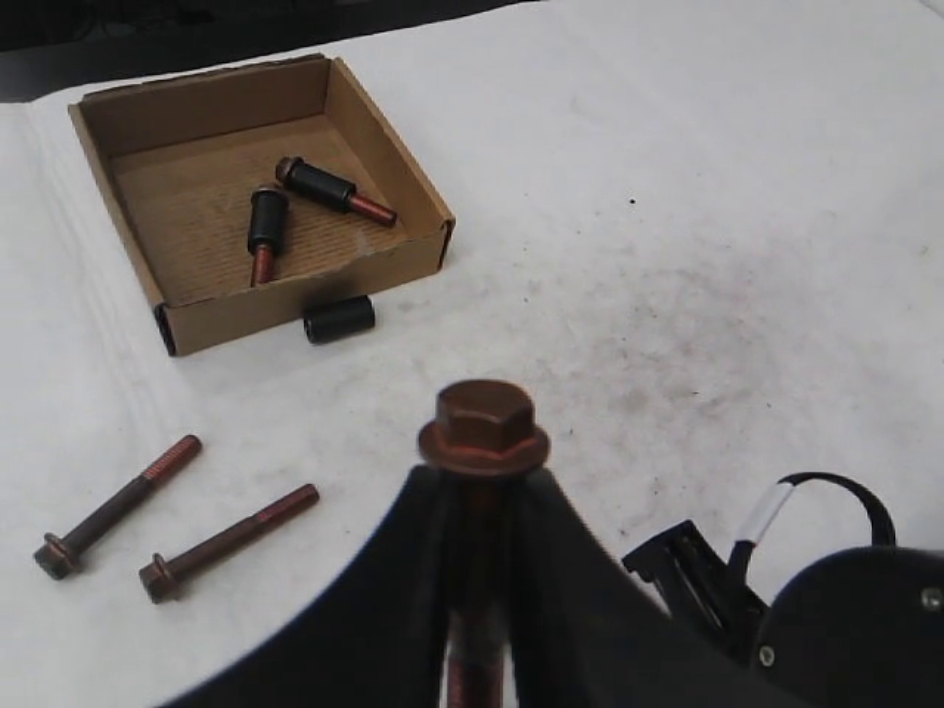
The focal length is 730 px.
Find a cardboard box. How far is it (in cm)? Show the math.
Pixel: (280, 295)
Endpoints: (118, 233), (398, 136)
Size in the image = sqrt((398 - 118)^2 + (233 - 136)^2) = 296 px
Real size: about 15.5 cm
Distance = focal length * real size / size in the image = 730 * 15.5 / 296 = 38.2 cm
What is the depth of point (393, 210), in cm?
43.0
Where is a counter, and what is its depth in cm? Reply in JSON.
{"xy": [708, 221], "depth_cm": 47.3}
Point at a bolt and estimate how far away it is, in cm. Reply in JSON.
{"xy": [483, 428], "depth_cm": 10.7}
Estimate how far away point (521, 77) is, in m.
0.54
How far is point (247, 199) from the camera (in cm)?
41.8
